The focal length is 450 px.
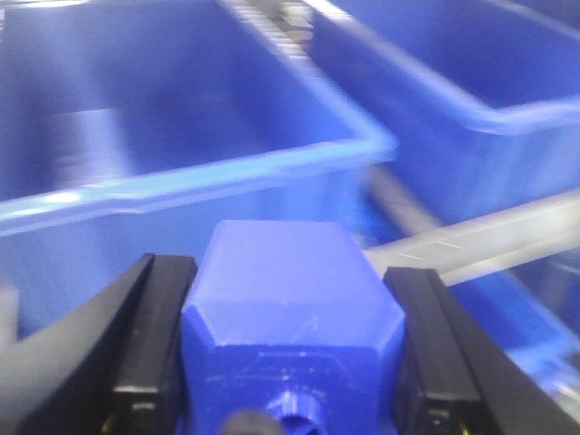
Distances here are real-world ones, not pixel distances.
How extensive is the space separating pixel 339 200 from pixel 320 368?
0.355 metres

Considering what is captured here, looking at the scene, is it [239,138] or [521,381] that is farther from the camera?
[239,138]

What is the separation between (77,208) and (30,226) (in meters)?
0.035

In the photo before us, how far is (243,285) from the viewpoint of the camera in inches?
3.74

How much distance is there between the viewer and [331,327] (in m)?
0.086

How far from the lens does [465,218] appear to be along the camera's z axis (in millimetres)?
584

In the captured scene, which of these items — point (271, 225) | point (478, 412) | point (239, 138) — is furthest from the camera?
point (239, 138)

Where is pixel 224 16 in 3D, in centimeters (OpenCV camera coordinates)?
(-9.9, -30.6, 68.0)

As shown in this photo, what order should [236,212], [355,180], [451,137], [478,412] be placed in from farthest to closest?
1. [451,137]
2. [355,180]
3. [236,212]
4. [478,412]

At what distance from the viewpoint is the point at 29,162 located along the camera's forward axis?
1.808 ft

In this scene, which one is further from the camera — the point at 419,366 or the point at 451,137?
the point at 451,137

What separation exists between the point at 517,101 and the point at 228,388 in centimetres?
82.6

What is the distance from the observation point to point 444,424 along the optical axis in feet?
0.248

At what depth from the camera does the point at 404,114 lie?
595 millimetres

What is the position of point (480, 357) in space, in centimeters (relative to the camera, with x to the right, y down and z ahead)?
(3.4, 2.5, 8.4)

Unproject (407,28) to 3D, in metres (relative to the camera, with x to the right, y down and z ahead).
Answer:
(0.230, -0.371, 0.887)

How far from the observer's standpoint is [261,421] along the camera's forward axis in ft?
0.231

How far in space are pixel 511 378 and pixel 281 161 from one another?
30.3 centimetres

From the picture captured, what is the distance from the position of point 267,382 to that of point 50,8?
70.0cm

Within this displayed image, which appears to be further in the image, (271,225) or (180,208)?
(180,208)

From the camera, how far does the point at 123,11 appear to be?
656 mm

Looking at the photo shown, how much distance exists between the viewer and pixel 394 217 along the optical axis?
0.622m

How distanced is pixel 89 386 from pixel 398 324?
0.181 feet
